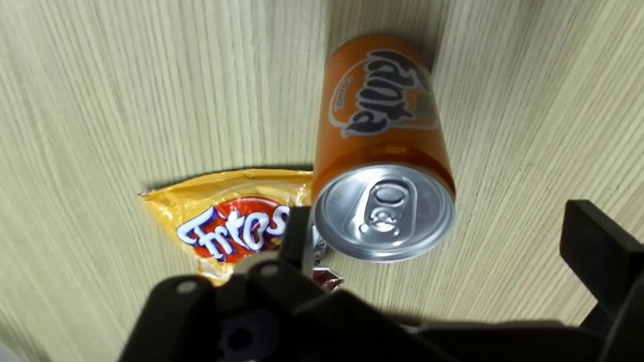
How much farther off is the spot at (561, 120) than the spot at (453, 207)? 8.8 cm
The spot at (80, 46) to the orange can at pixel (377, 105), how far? 16.8 cm
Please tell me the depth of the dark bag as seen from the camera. I don't see the dark bag anywhere in the frame.
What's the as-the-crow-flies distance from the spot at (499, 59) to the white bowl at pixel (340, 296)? I can't see the white bowl here.
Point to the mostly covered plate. I can't see the mostly covered plate here.
